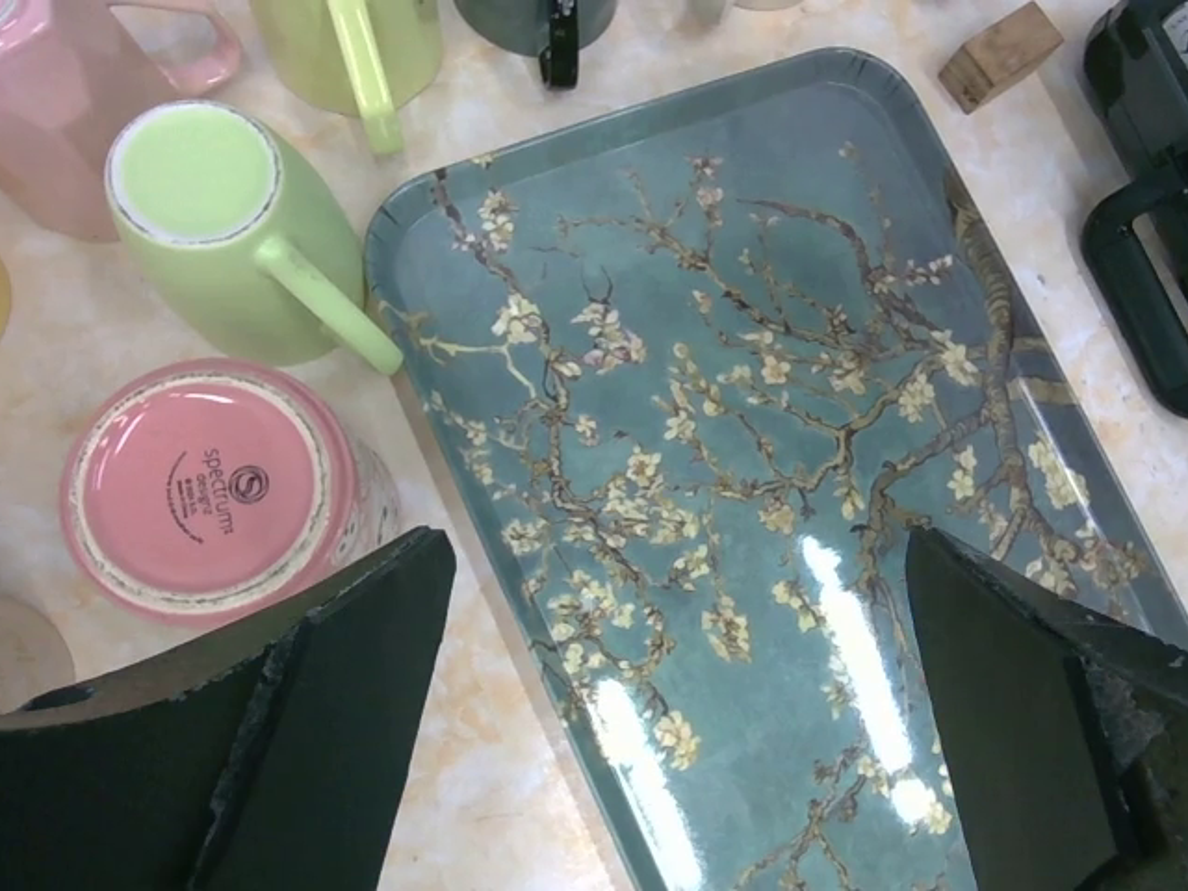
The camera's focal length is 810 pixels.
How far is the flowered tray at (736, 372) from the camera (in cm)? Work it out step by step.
Physical size ≈ 30.6 cm
Opposite edges: (518, 612), (1058, 368)
Size in pixels = √((1058 - 518)² + (612 - 368)²) = 593 px
Depth = focal length · physical size / size in pixels = 810 · 30.6 / 593 = 41.8 cm
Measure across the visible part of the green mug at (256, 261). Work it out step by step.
Physical size ≈ 11.5 cm
Opposite edges: (154, 108), (319, 355)
Size in pixels = √((319 - 154)² + (355 - 108)²) = 297 px
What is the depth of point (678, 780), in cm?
36.2
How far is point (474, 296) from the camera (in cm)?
38.7
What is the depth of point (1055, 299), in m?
0.46
